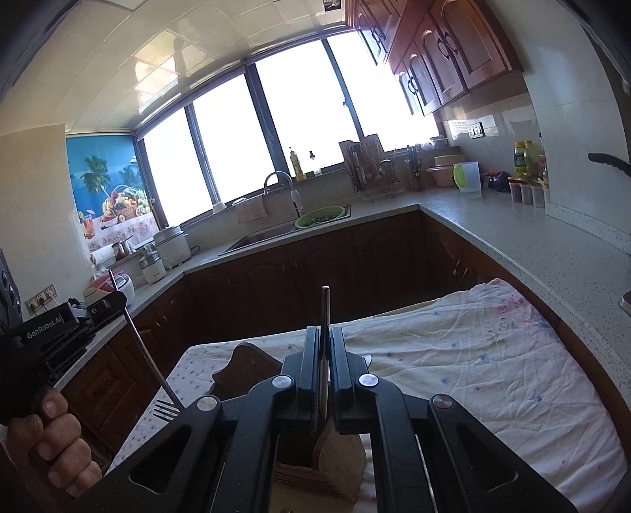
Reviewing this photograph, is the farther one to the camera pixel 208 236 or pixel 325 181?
pixel 208 236

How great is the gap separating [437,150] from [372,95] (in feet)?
2.22

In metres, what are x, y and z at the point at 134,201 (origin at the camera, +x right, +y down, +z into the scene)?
(-1.743, -0.647, 1.717)

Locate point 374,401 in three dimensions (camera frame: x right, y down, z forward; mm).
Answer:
(17, 41, 67)

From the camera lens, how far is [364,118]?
1.59 metres

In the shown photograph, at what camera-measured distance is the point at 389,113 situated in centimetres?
154.1

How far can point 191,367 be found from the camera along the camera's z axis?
0.49 m

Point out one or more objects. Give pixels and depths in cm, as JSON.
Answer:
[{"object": "grey counter", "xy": [513, 237], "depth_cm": 46.8}, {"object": "floral cloth", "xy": [473, 375], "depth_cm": 26.7}]

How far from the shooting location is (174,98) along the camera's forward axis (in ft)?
5.08

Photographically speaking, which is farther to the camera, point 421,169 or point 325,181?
point 325,181

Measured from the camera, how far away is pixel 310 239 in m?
1.24

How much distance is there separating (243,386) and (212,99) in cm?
234.9

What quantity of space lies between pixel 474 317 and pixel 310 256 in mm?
978

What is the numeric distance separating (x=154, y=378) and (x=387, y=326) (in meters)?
1.22

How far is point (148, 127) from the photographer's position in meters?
1.67

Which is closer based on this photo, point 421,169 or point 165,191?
point 421,169

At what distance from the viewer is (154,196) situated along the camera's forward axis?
1.95m

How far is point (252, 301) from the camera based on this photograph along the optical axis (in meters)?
1.43
